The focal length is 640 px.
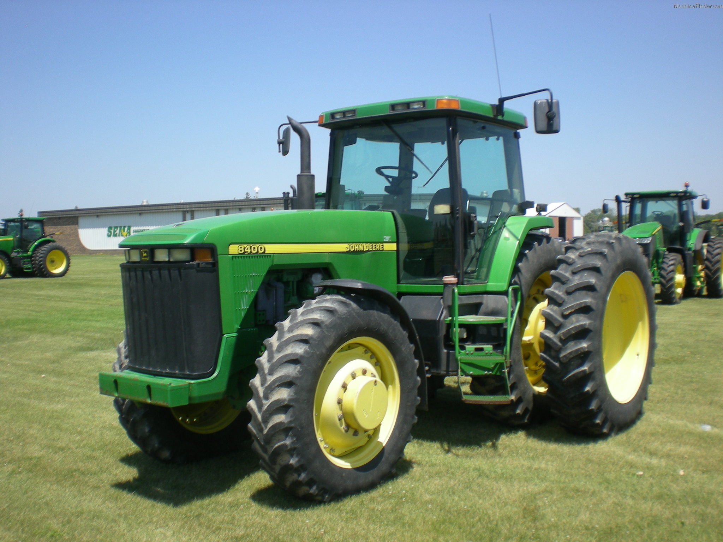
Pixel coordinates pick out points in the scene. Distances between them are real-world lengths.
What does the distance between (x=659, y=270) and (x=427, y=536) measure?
450 inches

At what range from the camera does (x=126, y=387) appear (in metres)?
3.59

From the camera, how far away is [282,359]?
3.37 metres

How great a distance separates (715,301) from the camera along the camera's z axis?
44.4 ft

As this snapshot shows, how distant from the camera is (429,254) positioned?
482cm

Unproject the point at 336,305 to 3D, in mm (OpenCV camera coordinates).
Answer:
(-138, 196, 3625)

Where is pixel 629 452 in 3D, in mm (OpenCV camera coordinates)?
(1782, 1208, 4270)

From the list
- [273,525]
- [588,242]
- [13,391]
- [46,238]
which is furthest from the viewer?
[46,238]

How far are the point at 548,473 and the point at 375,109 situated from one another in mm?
2850

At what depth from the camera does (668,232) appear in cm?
1429

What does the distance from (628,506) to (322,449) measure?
5.51 feet

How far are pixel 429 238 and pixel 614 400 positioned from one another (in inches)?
70.2

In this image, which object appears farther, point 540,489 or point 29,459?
point 29,459

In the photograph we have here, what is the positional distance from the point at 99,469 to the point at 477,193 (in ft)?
10.9

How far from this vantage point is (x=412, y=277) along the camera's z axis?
15.8 ft

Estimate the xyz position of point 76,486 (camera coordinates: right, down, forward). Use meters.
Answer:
(-1.76, 1.33, 3.96)

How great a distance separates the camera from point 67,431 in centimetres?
504

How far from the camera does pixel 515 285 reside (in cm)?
486

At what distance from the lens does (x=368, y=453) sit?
12.5 ft

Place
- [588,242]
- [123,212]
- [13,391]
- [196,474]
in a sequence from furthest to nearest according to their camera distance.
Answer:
1. [123,212]
2. [13,391]
3. [588,242]
4. [196,474]

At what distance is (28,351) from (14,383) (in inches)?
79.1

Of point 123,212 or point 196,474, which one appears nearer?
point 196,474

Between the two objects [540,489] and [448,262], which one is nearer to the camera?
[540,489]
